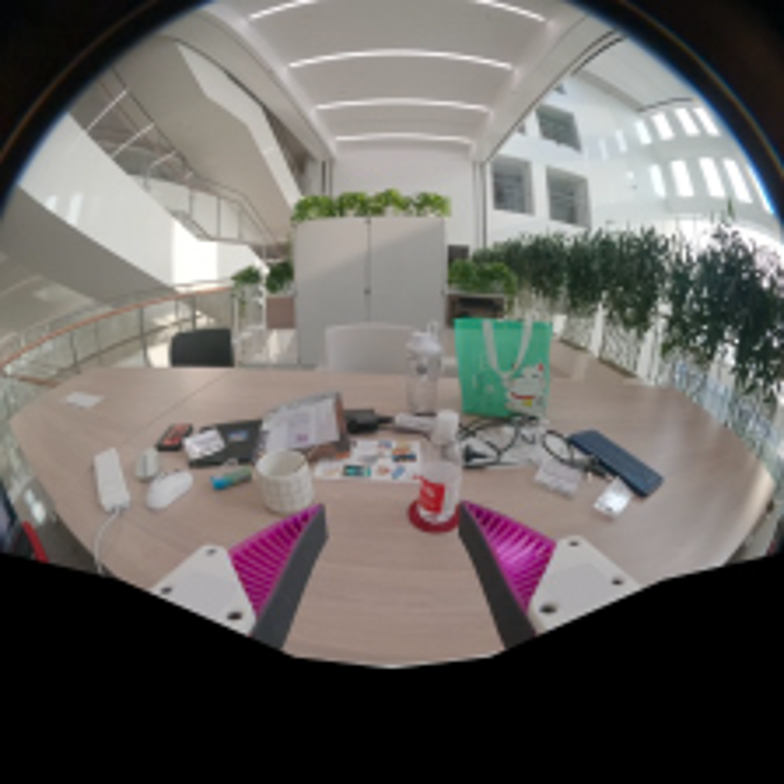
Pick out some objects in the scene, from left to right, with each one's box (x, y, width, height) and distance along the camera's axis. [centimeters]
- white computer mouse: [147, 469, 45, 42]; 41.3 cm
- teal marker: [210, 466, 42, 24]; 49.2 cm
- white textured mug: [256, 452, 59, 62]; 41.9 cm
- white cabinet: [294, 217, 154, 147]; 280.3 cm
- sticker sheet: [315, 441, 105, 42]; 60.0 cm
- white chair: [322, 322, 94, 52]; 117.9 cm
- clear plastic bottle: [406, 322, 35, 94]; 70.8 cm
- green tote bag: [455, 318, 98, 98]; 72.2 cm
- black cable: [458, 413, 78, 56]; 58.4 cm
- black cable: [542, 430, 67, 50]; 54.2 cm

